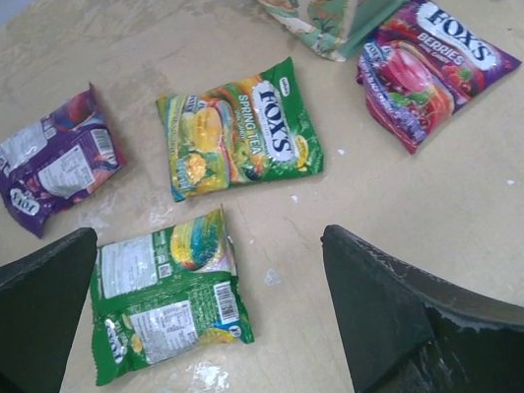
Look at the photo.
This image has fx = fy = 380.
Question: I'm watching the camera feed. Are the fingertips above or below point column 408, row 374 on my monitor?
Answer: above

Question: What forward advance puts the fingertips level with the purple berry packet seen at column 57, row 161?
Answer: 22.0 cm

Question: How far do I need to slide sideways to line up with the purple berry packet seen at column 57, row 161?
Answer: 18.6 cm to the left

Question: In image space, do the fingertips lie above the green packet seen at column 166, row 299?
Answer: yes

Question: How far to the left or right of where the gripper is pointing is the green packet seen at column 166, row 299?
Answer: 5.1 cm to the left

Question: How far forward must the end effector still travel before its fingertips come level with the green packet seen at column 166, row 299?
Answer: 7.2 cm

